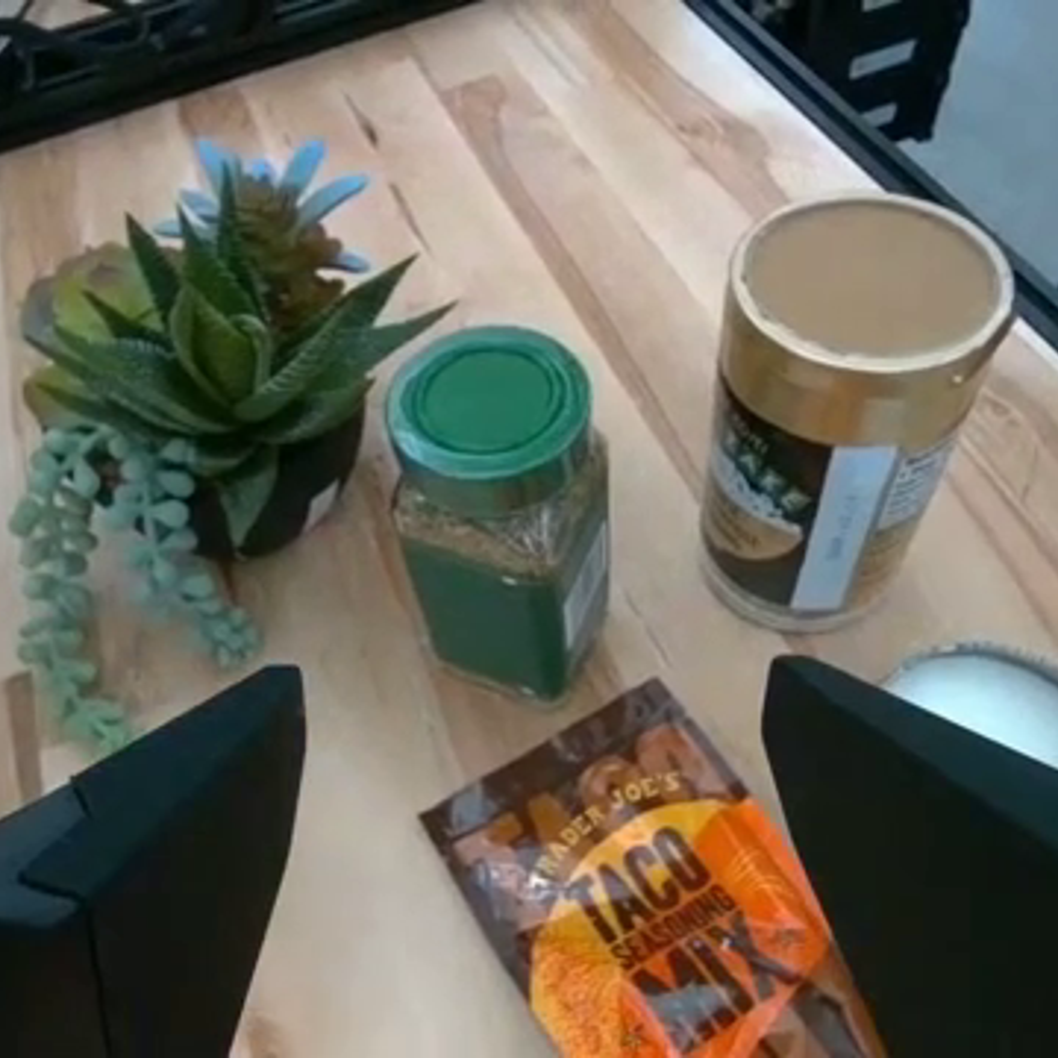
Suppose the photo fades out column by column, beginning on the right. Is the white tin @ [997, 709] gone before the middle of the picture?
yes
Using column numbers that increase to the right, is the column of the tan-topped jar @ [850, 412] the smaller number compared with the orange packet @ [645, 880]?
no
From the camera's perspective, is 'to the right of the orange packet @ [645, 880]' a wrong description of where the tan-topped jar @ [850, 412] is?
no
